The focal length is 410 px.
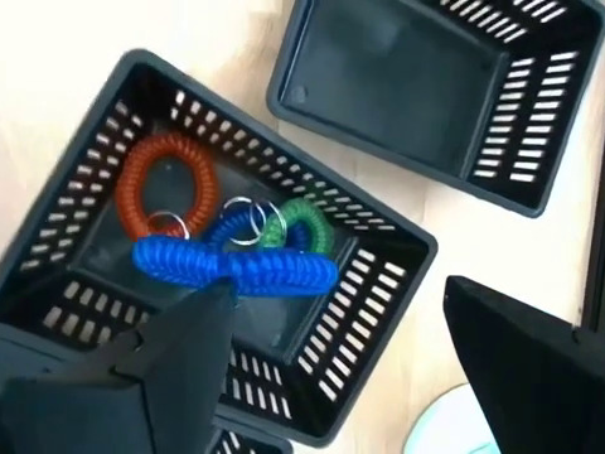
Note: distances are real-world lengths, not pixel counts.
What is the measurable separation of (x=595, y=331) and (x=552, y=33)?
0.215 meters

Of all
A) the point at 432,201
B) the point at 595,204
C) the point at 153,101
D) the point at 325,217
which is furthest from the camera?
the point at 595,204

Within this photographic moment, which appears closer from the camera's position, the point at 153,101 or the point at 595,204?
the point at 153,101

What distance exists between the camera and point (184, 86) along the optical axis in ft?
0.493

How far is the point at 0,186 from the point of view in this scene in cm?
18.3

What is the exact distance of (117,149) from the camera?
6.94 inches

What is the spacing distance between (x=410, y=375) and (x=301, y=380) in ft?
0.286

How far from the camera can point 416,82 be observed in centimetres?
23.6

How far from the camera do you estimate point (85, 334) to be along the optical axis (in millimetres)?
164

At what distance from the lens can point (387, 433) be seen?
268mm

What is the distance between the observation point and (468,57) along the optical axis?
0.800 ft

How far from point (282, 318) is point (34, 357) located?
11.9 cm

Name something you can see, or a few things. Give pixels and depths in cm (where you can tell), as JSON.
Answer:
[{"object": "blue coil band", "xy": [272, 267]}, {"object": "black slotted basket", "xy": [71, 215], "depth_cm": 16.7}]

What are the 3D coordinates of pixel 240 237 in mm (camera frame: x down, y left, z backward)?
(5, 32, -210)

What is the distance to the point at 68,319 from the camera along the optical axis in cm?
16.7

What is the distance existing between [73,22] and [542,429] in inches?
8.74

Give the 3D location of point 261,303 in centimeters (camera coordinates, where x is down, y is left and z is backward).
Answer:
(4.2, 2.2, -22.5)

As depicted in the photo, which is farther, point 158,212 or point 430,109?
point 430,109
